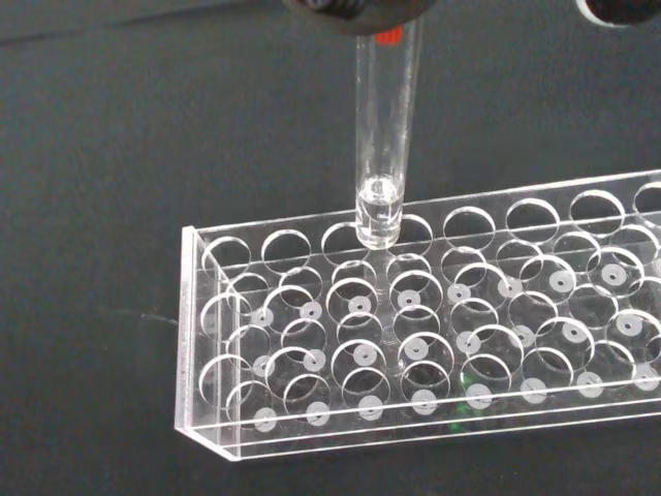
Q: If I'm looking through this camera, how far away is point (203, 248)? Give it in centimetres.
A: The depth is 25.5 centimetres.
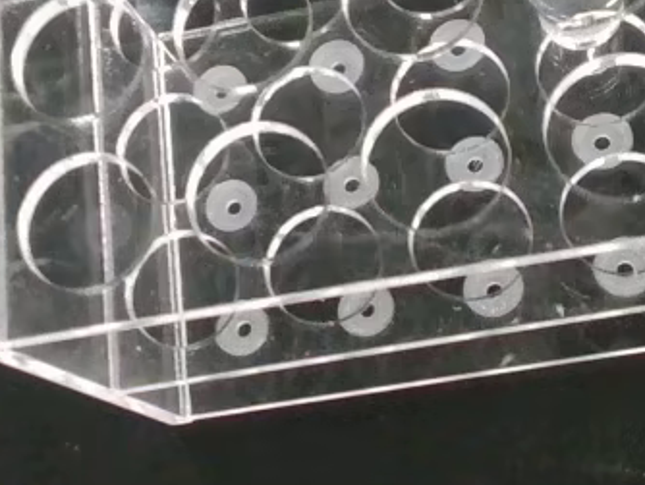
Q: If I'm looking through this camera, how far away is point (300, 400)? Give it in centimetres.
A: The depth is 21.8 centimetres.
